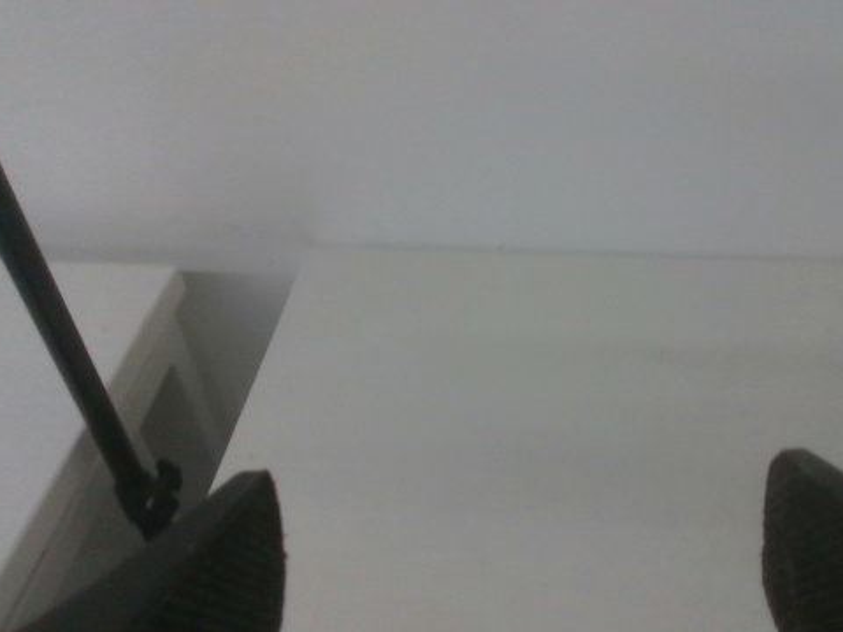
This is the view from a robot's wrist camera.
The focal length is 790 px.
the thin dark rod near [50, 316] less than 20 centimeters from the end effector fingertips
no
